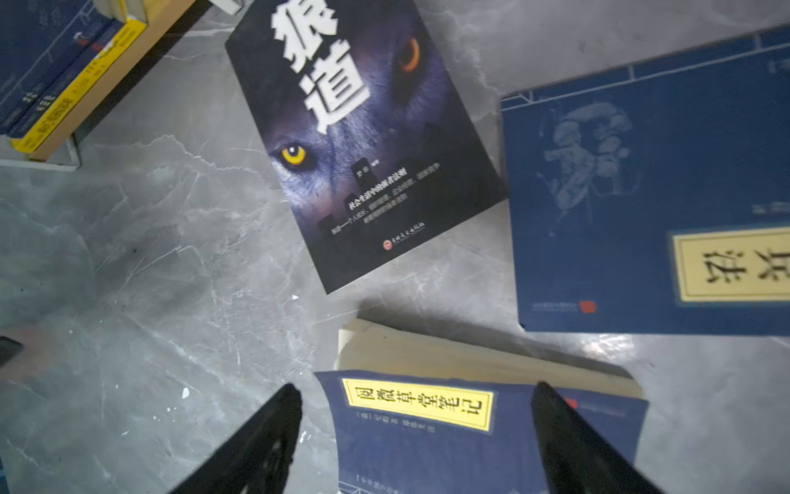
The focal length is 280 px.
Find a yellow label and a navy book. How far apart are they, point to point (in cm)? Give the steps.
Yellow label: at (454, 405), depth ≈ 17.3 cm
Navy book: at (648, 150), depth ≈ 14.1 cm
Difference in the image plane ≈ 16.8 cm
Depth difference = 17.3 − 14.1 = 3.2 cm
Straight-line distance = √(difference in the image plane² + depth difference²) = √(16.8² + 3.2²) = 17.1 cm
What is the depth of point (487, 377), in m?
0.162
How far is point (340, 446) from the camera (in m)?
0.211
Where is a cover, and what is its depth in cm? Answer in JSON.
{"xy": [382, 163], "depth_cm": 18.4}
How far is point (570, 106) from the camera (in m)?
0.153
